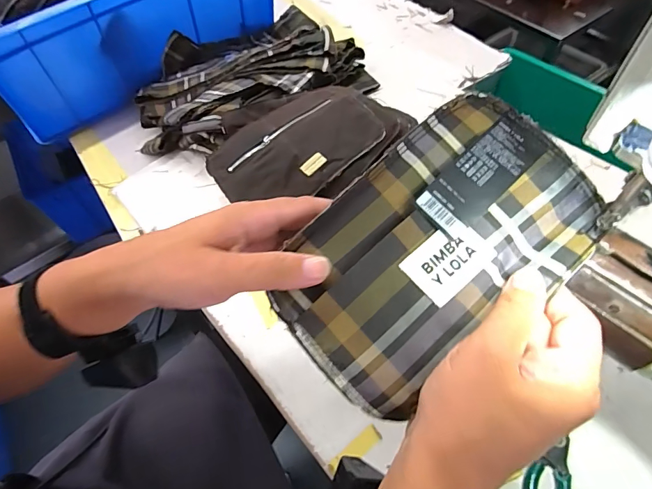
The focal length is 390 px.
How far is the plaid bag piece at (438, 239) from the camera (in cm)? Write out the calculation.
Edges: (312, 360), (557, 145)
True size ≈ 20.1 cm
Size in the image = √((557 - 312)² + (360 - 145)²) = 326 px
Depth = focal length × true size / size in the image = 390 × 20.1 / 326 = 24.0 cm
